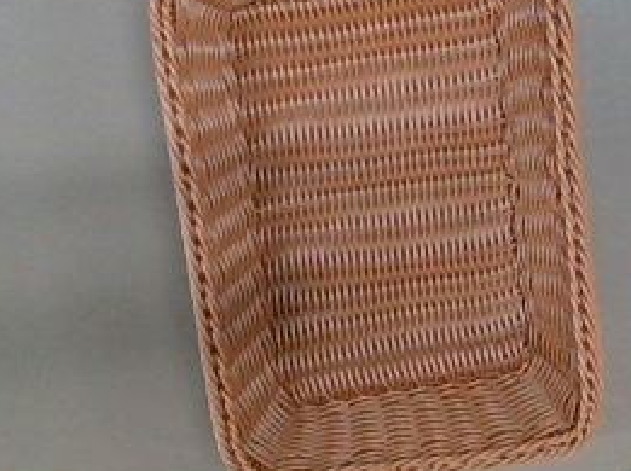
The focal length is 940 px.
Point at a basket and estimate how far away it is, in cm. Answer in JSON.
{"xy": [366, 85], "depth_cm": 60.4}
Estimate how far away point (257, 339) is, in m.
0.613
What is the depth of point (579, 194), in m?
0.557
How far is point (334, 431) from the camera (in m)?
0.618
